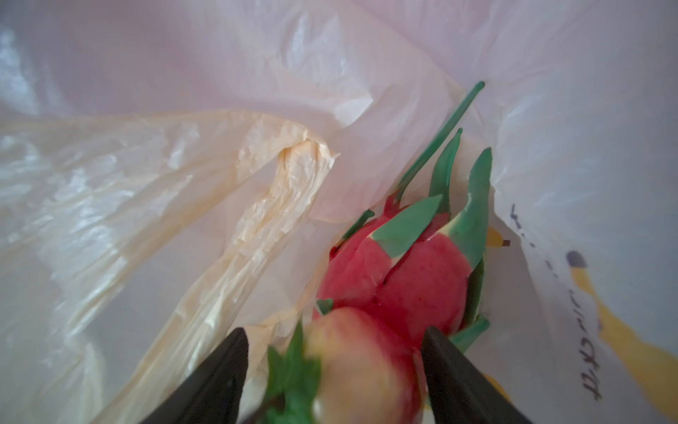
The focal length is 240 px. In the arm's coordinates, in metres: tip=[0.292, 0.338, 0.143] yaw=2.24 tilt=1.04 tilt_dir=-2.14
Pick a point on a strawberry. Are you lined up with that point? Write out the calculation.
Strawberry: pixel (366, 366)
Spot straight below the gripper: (333, 342)
Gap right in the picture ~ 0.012 m
Gap up in the picture ~ -0.008 m
Picture right, in the arm's axes = (cos(yaw), sin(yaw)) = (cos(2.24), sin(2.24)) = (-0.620, 0.784)
Picture up, in the arm's axes = (-sin(yaw), cos(yaw)) = (-0.784, -0.620)
Move = gap right * picture right + gap up * picture up = 0.012 * (-0.620, 0.784) + (-0.008) * (-0.784, -0.620) = (-0.001, 0.014) m
Goal = tip + move = (0.292, 0.338) + (-0.001, 0.014) = (0.291, 0.352) m
Length of the move = sqrt((-0.001)**2 + 0.014**2) = 0.014 m
Lined up (within 0.02 m)? 0.014 < 0.02, so yes
